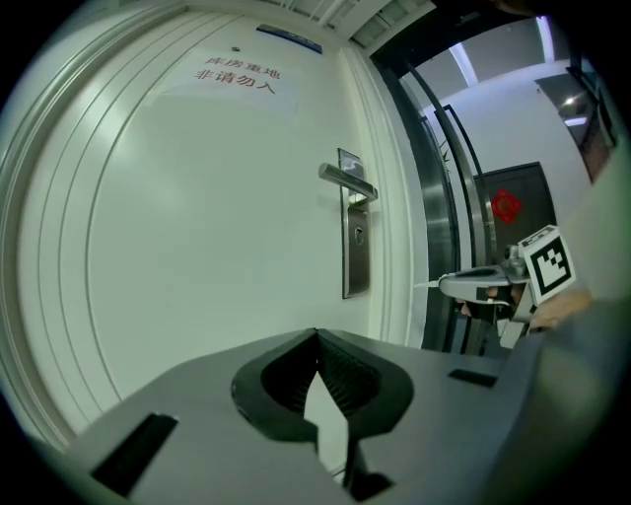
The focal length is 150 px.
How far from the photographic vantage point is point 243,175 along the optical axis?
0.20m

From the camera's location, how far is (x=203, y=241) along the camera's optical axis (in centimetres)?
17.3

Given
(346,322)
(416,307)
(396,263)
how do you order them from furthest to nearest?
(416,307) → (396,263) → (346,322)

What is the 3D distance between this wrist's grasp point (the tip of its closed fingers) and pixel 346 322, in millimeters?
203

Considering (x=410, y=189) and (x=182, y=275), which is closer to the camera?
(x=182, y=275)

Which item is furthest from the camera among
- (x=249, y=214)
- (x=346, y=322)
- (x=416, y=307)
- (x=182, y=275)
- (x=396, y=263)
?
(x=416, y=307)

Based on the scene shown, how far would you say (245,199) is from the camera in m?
0.20

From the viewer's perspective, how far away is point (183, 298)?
153mm

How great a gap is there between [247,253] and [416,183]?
60.9 centimetres

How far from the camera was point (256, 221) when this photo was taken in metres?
0.21

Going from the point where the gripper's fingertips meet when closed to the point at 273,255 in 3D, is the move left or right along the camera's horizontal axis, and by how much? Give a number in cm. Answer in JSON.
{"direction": "left", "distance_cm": 7.5}

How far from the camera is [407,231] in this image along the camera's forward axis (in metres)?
0.34

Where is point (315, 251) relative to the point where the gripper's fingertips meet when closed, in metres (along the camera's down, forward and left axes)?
(-0.056, 0.152, 0.011)

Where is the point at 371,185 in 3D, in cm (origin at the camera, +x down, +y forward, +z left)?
(-12.1, 24.8, -9.7)

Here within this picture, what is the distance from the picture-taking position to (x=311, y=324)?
0.807ft

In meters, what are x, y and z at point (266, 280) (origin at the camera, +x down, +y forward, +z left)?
(0.042, 0.214, 0.076)

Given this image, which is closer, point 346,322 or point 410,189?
point 346,322

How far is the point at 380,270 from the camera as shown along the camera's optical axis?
0.32 m

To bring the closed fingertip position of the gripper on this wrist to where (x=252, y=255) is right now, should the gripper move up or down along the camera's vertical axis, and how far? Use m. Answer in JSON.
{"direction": "up", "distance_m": 0.049}

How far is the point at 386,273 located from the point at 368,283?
50 millimetres

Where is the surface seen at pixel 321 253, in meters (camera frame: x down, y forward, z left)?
(0.002, 0.267, -0.008)

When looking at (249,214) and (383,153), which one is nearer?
(249,214)

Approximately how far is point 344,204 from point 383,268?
0.16 meters

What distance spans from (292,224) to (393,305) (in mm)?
290

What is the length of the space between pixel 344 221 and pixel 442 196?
45.3 cm

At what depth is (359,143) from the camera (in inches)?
13.95

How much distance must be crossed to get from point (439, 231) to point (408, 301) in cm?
31.3
